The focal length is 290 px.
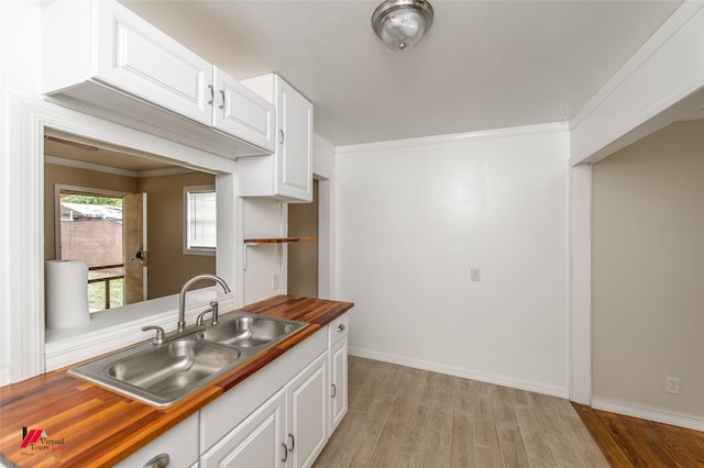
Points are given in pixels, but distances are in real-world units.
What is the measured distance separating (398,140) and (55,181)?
406 centimetres

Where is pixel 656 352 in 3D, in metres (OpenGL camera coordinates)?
(2.28, -0.88, -2.13)

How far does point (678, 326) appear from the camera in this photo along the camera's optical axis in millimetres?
2080

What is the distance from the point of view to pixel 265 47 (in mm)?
1485

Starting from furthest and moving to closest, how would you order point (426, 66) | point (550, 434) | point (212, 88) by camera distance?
1. point (550, 434)
2. point (426, 66)
3. point (212, 88)

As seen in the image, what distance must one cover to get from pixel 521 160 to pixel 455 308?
148cm

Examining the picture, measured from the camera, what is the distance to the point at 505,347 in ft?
8.52

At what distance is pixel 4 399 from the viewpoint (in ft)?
2.86

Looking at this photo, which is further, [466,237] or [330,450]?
[466,237]

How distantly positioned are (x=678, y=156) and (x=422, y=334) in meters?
2.43

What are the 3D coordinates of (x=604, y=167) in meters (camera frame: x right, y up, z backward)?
(2.01, 0.53, -2.27)

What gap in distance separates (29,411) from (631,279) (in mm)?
3381

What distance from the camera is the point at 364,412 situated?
7.15 ft

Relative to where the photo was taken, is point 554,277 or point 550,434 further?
point 554,277

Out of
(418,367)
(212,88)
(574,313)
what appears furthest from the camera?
(418,367)

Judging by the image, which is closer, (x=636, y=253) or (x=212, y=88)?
(x=212, y=88)

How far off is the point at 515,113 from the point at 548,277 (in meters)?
1.41

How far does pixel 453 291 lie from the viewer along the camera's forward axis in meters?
2.76

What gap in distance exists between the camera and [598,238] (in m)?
2.29

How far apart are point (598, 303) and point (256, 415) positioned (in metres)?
2.62

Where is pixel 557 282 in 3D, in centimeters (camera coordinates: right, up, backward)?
(177, -42, -246)

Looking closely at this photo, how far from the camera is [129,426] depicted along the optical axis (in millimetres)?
761

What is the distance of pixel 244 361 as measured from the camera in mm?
1145
